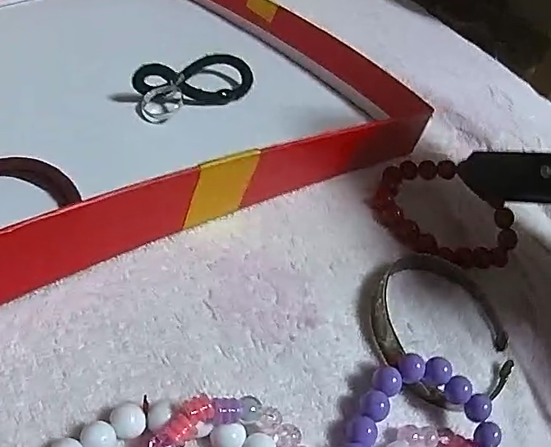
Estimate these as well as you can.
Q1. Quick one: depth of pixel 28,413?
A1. I'd say 11.6 centimeters.

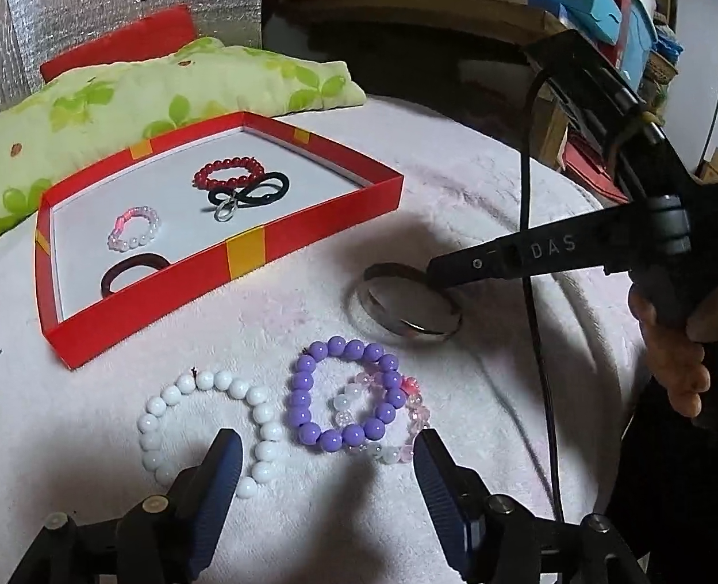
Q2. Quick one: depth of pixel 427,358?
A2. I'd say 18.0 centimeters.

